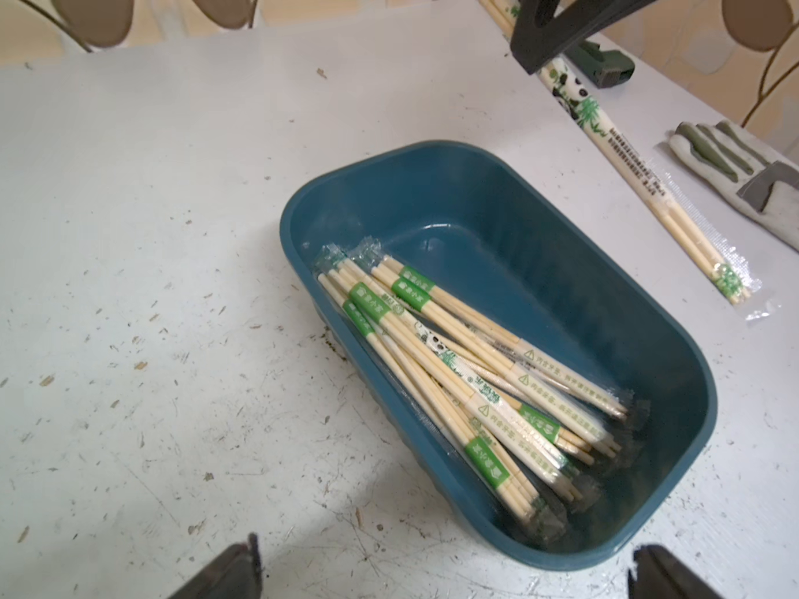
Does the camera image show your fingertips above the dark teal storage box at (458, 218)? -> No.
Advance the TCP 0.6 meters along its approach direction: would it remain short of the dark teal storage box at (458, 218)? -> No.
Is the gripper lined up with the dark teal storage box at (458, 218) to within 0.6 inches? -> No.
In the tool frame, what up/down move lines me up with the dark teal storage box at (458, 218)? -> Up 0.027 meters.
